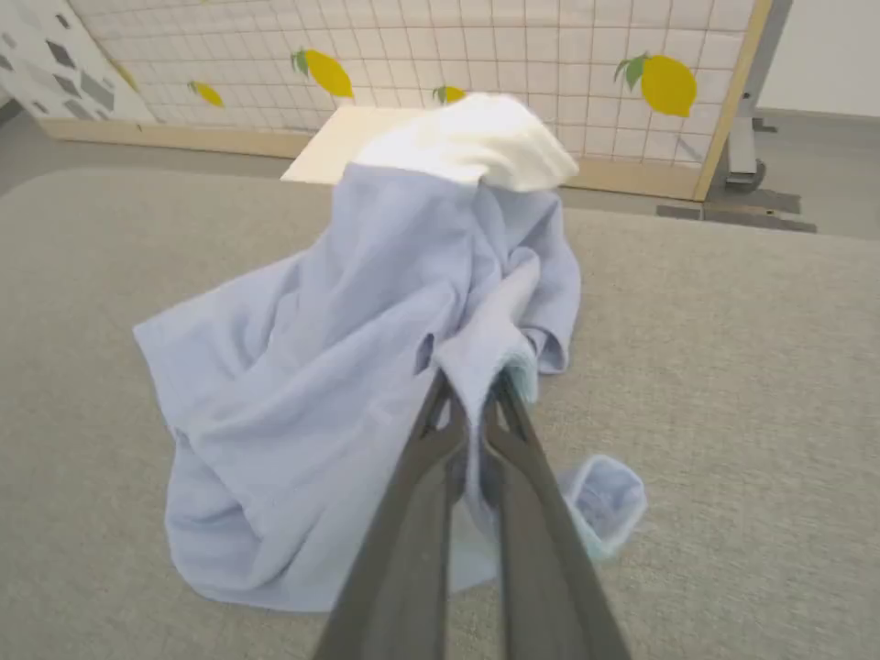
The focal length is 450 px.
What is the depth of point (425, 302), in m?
0.185
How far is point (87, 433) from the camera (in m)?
0.266
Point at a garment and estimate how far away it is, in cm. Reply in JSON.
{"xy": [436, 276], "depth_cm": 18.9}
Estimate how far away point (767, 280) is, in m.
0.266
